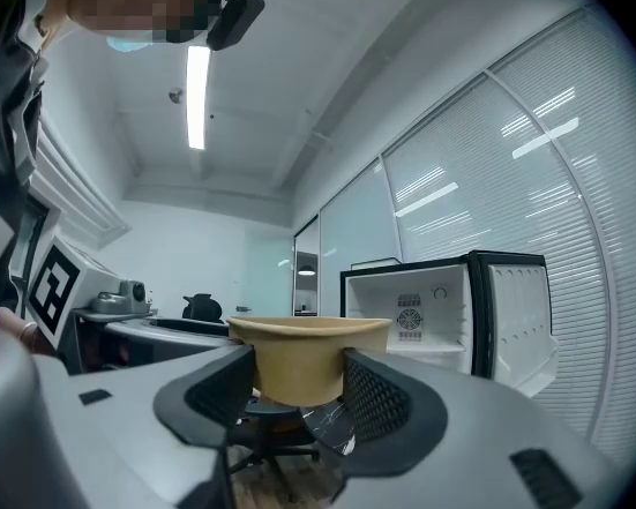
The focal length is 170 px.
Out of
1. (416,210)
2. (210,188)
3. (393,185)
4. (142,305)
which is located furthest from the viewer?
(210,188)

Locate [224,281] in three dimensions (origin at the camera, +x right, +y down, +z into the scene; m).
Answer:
(-1.388, 0.386, 2.349)

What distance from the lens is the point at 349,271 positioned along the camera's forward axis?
61.0 centimetres

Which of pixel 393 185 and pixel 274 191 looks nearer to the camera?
pixel 393 185

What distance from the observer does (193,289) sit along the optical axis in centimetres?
208.9

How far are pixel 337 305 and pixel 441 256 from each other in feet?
3.445

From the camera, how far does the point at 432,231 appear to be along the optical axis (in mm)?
992

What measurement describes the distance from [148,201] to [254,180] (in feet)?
6.349

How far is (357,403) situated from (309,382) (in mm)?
29

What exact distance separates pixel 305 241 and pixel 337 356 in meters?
2.778

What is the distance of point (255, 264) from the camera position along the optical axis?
8.717 feet

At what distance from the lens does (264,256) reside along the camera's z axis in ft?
9.098

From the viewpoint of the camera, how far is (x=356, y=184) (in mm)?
1743

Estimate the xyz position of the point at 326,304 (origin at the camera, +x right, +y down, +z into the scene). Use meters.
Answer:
(0.093, 0.543, 1.862)

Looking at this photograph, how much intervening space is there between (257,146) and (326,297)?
2523mm

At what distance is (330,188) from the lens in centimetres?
217.0

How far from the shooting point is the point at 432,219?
1001 mm

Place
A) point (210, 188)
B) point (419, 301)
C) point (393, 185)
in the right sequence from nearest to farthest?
point (419, 301), point (393, 185), point (210, 188)

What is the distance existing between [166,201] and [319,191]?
2.481 meters

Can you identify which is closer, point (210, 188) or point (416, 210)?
point (416, 210)

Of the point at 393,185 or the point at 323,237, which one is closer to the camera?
the point at 393,185

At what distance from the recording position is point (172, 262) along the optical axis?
80.32 inches

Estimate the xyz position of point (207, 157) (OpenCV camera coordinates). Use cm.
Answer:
(-184.9, -170.4, 245.0)
